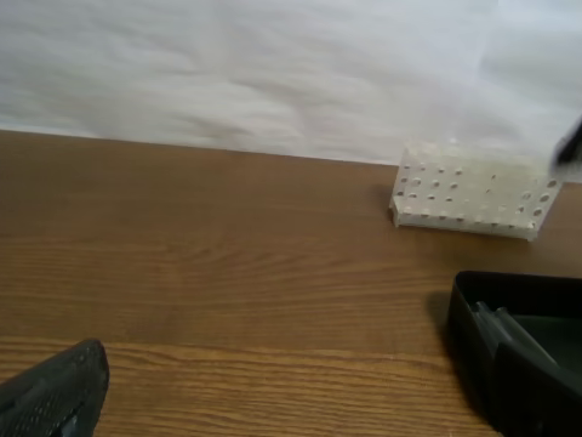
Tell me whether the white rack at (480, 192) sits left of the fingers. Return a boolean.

False

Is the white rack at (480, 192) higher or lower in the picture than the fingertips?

Higher

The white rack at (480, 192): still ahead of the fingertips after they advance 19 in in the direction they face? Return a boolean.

False

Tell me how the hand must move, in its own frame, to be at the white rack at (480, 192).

Right 8.2 in, then down 4.0 in, then forward 14.4 in

